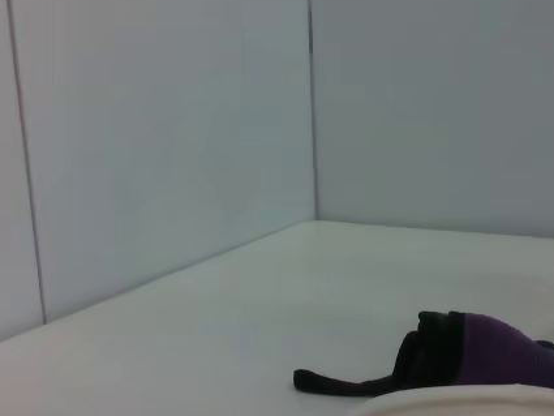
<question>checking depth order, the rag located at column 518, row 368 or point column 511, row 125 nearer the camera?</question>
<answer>the rag located at column 518, row 368</answer>
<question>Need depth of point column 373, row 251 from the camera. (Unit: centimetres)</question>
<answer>approximately 73.4 cm</answer>
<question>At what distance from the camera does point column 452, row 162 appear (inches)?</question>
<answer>approximately 31.4 in</answer>
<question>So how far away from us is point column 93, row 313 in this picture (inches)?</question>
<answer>approximately 22.5 in</answer>
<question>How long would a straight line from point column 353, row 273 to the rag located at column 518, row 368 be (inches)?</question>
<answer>approximately 11.7 in</answer>
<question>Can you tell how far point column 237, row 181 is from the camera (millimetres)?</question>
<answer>approximately 747 mm</answer>
